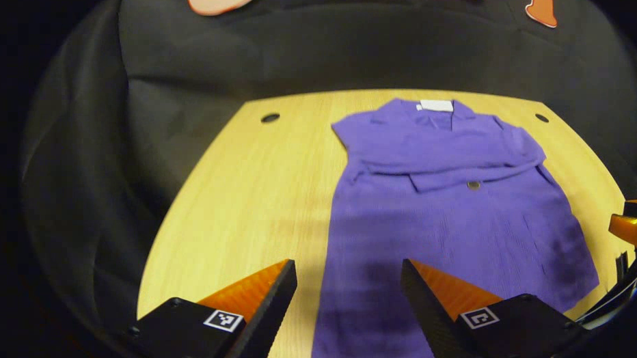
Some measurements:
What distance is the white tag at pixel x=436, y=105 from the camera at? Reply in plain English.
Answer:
52 cm.
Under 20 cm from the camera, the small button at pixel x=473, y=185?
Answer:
no
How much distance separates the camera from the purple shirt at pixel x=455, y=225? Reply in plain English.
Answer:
The depth is 27 cm.
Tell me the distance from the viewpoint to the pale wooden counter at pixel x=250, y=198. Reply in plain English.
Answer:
That's 40 cm.
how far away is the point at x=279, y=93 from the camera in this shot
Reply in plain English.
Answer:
Roughly 68 cm from the viewpoint.
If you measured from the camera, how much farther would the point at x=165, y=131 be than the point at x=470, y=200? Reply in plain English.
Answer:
Just about 41 cm.
